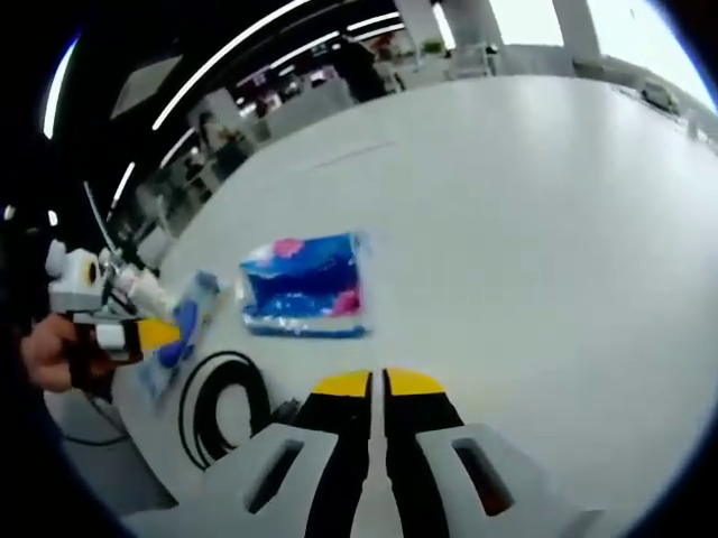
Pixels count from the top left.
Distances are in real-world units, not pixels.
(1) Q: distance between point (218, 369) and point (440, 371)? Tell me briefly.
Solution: The straight-line distance between point (218, 369) and point (440, 371) is 18.6 cm.
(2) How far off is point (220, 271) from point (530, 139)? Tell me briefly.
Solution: From point (530, 139) to point (220, 271) it is 49.3 cm.
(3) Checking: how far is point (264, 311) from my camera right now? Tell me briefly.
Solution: The distance between the lens and point (264, 311) is 20.0 cm.
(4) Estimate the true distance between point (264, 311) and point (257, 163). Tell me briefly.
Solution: Point (264, 311) and point (257, 163) are 79.6 cm apart.
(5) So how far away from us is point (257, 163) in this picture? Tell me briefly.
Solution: The camera sees point (257, 163) at a depth of 78.4 cm.
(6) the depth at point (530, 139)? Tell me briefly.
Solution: In camera coordinates, point (530, 139) has a depth of 24.6 cm.
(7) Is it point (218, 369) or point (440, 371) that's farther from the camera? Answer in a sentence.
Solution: Comparing point (218, 369) with point (440, 371), the object at greater depth is point (218, 369).
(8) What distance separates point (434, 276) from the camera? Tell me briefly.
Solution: Point (434, 276) sits 16.9 cm from the camera.
